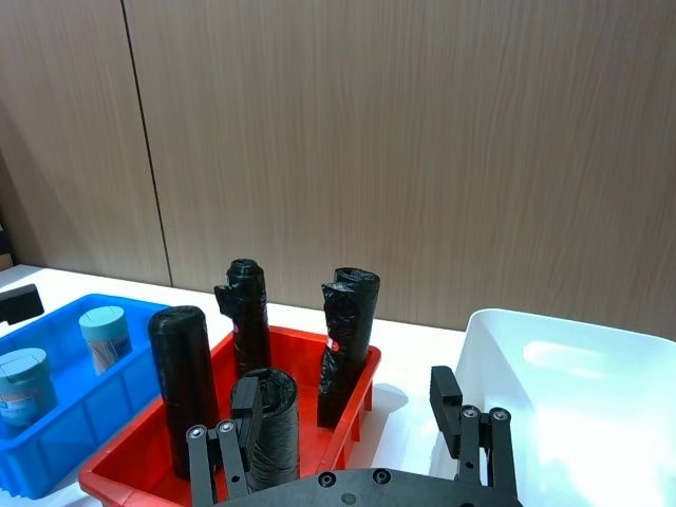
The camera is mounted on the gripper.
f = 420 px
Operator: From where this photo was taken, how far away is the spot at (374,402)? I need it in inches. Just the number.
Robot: 18.9
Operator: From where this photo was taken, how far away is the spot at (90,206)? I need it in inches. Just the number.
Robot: 29.8
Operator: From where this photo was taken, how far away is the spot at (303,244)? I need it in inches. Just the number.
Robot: 25.6
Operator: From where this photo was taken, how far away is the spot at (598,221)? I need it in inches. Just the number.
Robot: 20.1
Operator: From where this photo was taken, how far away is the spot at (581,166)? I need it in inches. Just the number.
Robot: 19.5
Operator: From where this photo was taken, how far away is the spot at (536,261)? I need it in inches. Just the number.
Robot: 21.7
